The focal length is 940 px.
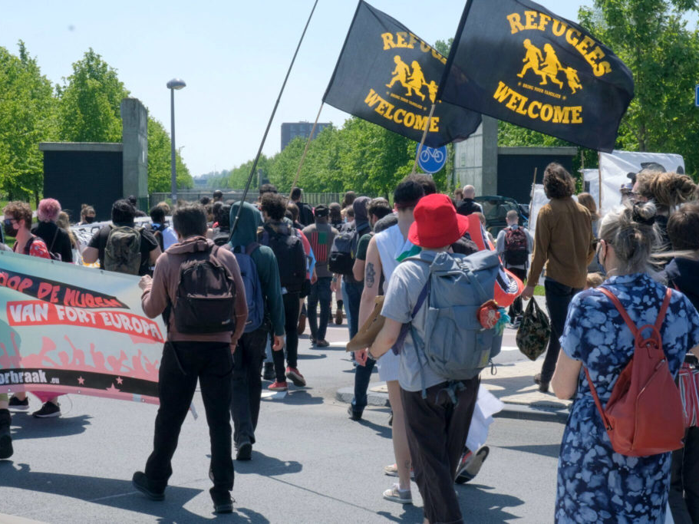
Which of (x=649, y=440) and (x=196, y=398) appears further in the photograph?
(x=196, y=398)

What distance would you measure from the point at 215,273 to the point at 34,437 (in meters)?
2.98

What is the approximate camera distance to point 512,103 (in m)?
8.10

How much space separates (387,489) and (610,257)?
9.04ft

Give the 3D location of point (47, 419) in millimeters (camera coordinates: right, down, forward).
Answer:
(-2586, 1346, 8052)

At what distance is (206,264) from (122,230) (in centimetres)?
260

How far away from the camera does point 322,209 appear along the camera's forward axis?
12769 millimetres

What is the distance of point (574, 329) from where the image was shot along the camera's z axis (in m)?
3.46

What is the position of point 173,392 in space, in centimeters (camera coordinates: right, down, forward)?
(-102, 75, 541)

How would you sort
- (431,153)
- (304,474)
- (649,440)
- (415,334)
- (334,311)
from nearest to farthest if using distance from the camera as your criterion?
(649,440) → (415,334) → (304,474) → (431,153) → (334,311)

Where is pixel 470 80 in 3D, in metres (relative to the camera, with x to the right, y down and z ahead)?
(1.04, -1.56, 8.02)

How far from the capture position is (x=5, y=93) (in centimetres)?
4319

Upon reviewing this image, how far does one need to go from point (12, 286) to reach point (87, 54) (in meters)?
63.2

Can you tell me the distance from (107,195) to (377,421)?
23.0 meters

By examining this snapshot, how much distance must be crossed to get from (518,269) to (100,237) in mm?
7678

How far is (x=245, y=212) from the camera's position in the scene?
22.0ft

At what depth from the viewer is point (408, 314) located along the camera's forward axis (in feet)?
14.6

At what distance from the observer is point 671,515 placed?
403 centimetres

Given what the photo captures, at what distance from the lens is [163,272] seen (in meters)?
5.34

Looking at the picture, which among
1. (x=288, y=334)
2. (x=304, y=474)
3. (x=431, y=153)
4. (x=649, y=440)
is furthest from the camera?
(x=431, y=153)

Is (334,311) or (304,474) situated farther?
(334,311)

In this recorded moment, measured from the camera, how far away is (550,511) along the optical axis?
5.50 meters
